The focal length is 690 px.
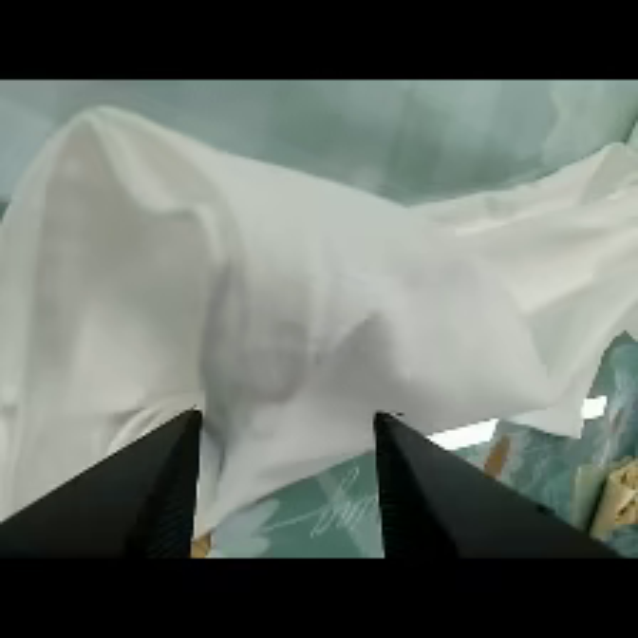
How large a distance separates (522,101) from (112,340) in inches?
10.61

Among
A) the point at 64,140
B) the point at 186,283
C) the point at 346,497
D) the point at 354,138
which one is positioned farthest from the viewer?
the point at 346,497

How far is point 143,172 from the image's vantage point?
0.21 m

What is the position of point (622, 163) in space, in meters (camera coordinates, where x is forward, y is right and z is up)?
(0.483, 0.229, 0.118)

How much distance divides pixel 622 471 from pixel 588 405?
221 mm

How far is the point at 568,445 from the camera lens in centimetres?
61.7

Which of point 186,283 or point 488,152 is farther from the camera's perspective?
point 488,152

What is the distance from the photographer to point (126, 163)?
0.21 meters

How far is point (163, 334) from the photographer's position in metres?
0.23

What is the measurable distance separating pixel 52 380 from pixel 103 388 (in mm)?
18

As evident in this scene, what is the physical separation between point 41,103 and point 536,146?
0.31 meters

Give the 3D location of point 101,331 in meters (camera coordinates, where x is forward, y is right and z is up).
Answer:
(0.220, -0.063, -0.001)

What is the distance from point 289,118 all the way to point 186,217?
60mm

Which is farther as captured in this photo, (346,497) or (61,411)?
(346,497)

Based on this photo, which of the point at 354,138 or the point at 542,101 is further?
the point at 542,101

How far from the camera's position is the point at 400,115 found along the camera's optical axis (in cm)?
29.9

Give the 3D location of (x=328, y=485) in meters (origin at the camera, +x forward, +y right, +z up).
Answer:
(0.343, 0.016, -0.078)

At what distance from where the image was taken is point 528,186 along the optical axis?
40.6 centimetres

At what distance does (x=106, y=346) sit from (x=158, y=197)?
0.05 metres

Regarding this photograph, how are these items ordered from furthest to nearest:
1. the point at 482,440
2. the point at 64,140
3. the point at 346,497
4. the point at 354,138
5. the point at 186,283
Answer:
the point at 482,440
the point at 346,497
the point at 354,138
the point at 186,283
the point at 64,140

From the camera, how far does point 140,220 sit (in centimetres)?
21.7

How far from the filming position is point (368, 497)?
373mm

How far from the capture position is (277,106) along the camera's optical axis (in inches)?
9.70
